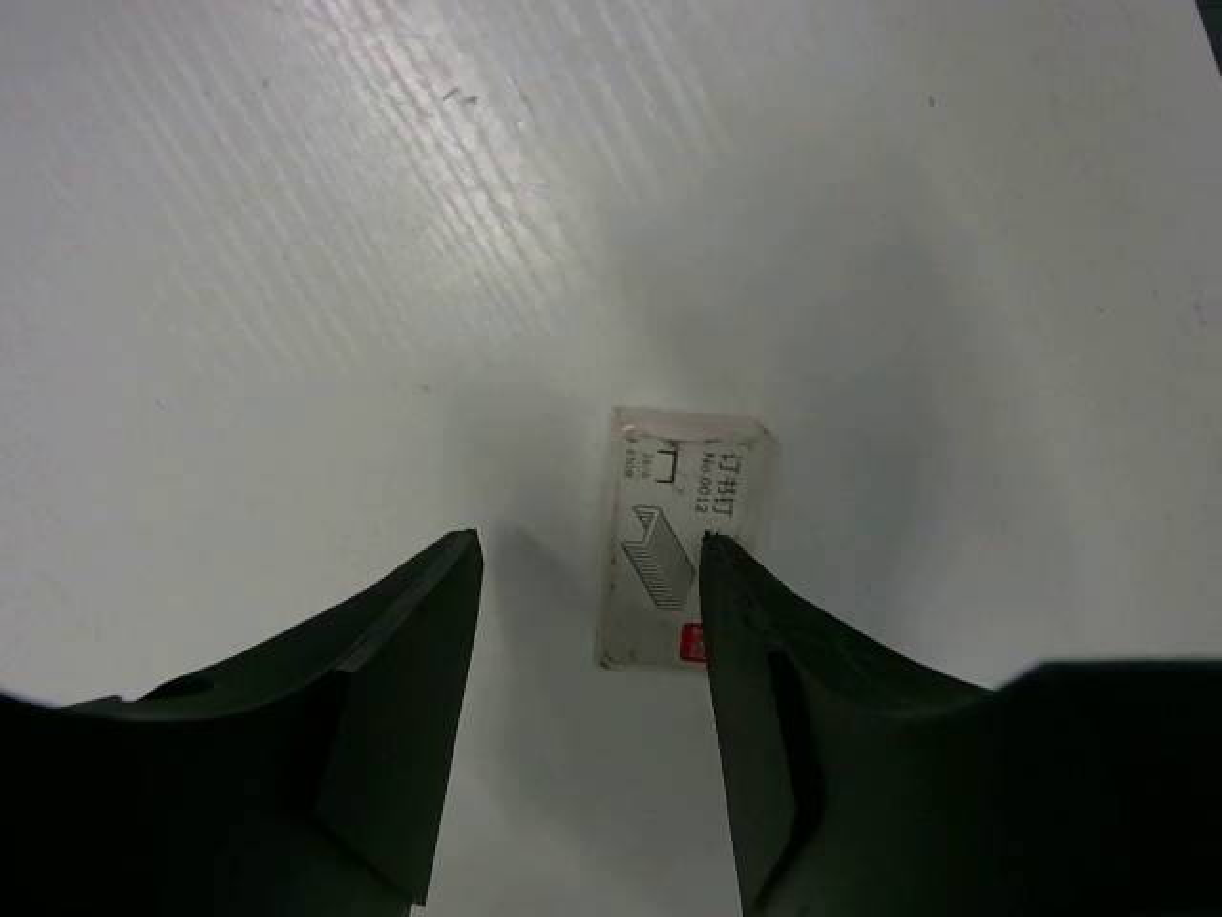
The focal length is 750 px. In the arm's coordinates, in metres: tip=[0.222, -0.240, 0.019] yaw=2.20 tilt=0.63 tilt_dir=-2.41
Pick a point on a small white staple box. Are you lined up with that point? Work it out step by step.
Small white staple box: pixel (678, 535)
Spot straight below the gripper: (593, 525)
Offset right in the image ≈ 0.018 m
Offset up in the image ≈ 0.001 m
Image right, in the arm's axes = (cos(yaw), sin(yaw)) = (cos(2.20), sin(2.20)) = (-0.589, 0.808)
Image up, in the arm's axes = (-sin(yaw), cos(yaw)) = (-0.808, -0.589)
Move = offset right × image right + offset up × image up = 0.018 × (-0.589, 0.808) + 0.001 × (-0.808, -0.589) = (-0.011, 0.014) m
New position = tip + move = (0.222, -0.240) + (-0.011, 0.014) = (0.211, -0.226) m
Length of the move = √((-0.011)² + 0.014²) = 0.018 m
Lined up (within 0.02 m)? 0.018 < 0.02, so yes
